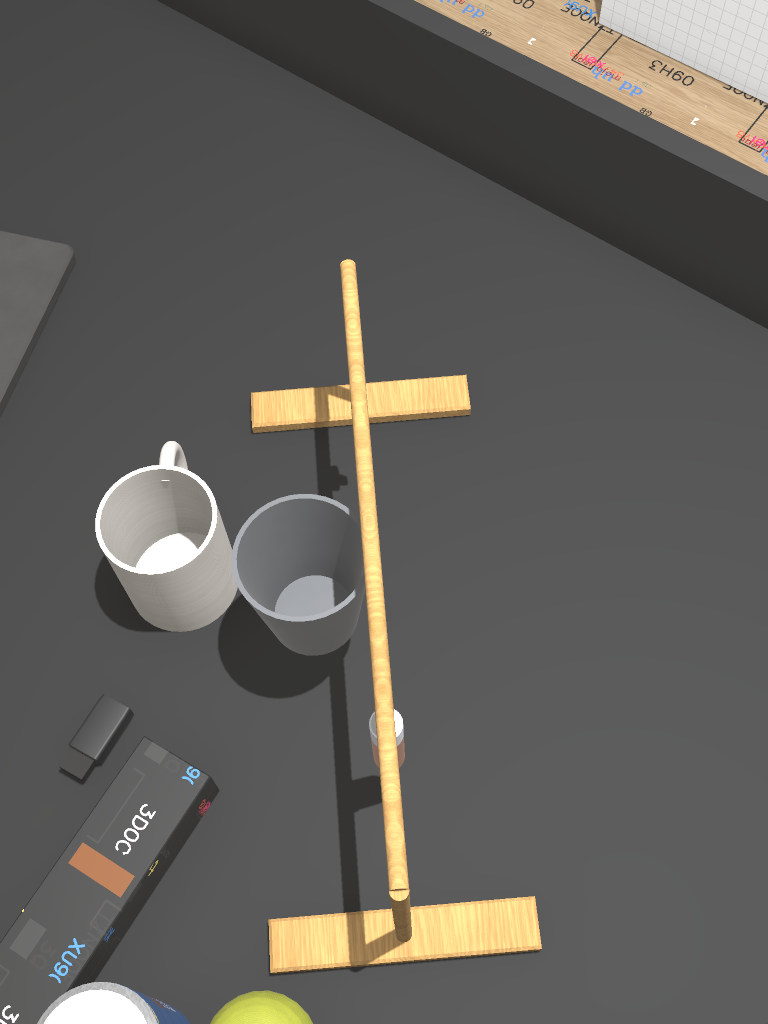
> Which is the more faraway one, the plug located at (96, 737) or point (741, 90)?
Point (741, 90).
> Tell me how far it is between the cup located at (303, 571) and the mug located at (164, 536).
~12.3 cm.
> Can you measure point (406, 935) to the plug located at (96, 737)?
~23.4 cm.
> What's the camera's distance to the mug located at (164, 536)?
~83.2 cm.
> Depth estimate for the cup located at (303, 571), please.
~76.6 cm.
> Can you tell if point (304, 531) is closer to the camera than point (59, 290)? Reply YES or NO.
YES.
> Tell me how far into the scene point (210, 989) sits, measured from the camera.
~70.3 cm.
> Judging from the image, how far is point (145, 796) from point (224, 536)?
~16.8 cm.
